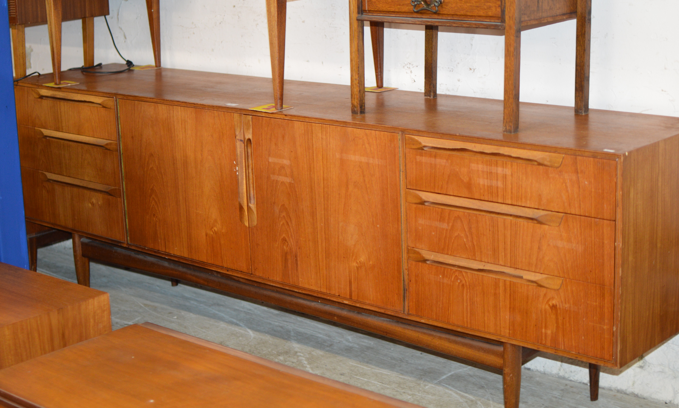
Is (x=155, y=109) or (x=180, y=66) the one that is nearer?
(x=155, y=109)

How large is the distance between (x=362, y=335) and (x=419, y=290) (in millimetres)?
720

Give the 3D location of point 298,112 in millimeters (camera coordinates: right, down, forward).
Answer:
(-127, -285, 2347)

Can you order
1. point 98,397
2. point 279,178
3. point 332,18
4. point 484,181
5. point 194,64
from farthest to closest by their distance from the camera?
point 194,64 → point 332,18 → point 279,178 → point 484,181 → point 98,397

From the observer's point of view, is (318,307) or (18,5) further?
(18,5)

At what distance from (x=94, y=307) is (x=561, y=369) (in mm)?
1609

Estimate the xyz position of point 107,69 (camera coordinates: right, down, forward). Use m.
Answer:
(-1.06, -0.62, 3.44)

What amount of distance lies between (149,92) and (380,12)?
3.36 feet

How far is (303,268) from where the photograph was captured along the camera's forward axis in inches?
95.3

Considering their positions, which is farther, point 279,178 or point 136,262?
point 136,262

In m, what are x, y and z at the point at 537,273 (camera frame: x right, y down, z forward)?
(0.51, 0.18, 1.92)

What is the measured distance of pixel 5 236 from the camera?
227 cm

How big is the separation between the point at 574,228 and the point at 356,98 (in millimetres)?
793

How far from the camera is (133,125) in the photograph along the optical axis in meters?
2.74

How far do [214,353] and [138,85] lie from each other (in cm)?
191

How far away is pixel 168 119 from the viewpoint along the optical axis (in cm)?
263

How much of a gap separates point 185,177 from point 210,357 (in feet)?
4.82

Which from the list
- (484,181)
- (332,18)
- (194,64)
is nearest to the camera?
(484,181)

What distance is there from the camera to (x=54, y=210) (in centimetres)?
311

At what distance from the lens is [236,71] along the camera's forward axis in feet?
10.6

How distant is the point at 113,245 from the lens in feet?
9.89

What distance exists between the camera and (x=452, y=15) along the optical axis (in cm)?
203

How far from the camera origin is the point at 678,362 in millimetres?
2287
